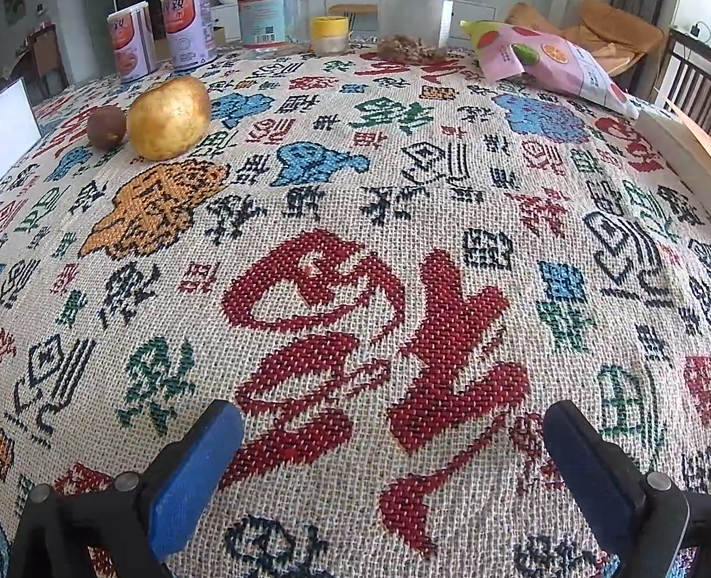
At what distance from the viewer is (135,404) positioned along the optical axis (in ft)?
0.378

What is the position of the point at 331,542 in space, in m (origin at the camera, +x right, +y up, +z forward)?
(-0.009, -0.073, 0.087)

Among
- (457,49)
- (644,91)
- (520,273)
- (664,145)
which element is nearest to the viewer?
(520,273)

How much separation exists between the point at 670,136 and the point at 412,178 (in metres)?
0.280

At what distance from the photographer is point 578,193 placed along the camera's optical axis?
190 mm

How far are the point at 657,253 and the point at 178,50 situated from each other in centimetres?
53.0

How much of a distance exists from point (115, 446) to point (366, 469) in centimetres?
9.3

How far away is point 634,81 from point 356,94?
2313 millimetres

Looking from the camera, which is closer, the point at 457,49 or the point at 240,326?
the point at 240,326

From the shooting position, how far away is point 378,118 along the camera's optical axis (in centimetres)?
24.4

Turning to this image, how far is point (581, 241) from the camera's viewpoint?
15.2 cm

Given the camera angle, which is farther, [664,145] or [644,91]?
[644,91]

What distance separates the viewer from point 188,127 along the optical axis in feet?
0.683

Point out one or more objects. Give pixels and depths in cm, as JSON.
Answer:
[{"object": "woven patterned cloth", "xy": [385, 223], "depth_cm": 16.4}, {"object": "snack bag", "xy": [550, 58], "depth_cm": 27.6}]

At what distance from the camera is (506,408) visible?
0.367ft

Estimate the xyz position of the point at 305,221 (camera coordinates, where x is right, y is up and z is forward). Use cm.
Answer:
(-2.4, 3.2, 16.9)

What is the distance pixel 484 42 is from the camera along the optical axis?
11.89 inches

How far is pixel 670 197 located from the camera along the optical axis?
194 mm
